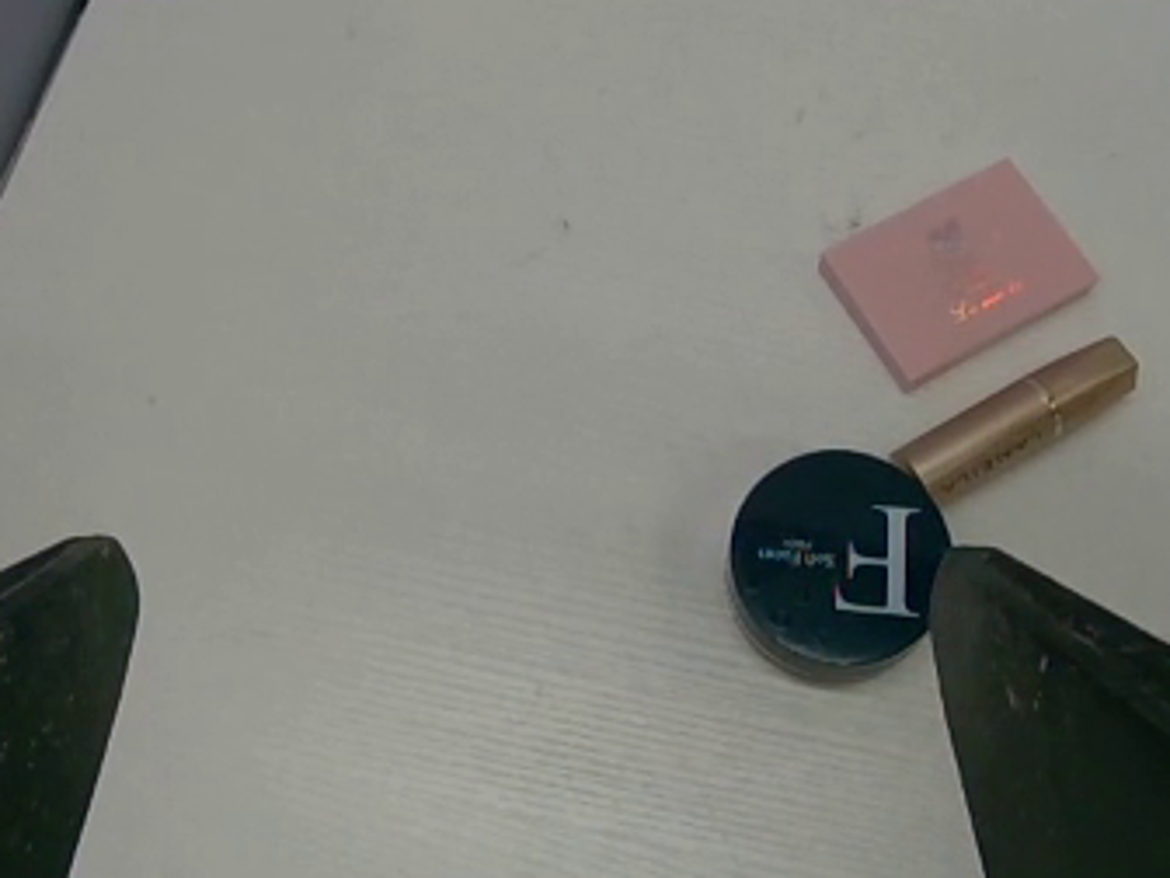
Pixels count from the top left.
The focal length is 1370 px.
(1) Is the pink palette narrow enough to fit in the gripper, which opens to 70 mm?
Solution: Yes
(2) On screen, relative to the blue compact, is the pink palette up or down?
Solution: Up
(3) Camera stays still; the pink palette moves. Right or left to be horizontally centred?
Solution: Left
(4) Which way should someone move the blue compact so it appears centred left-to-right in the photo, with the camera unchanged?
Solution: Left
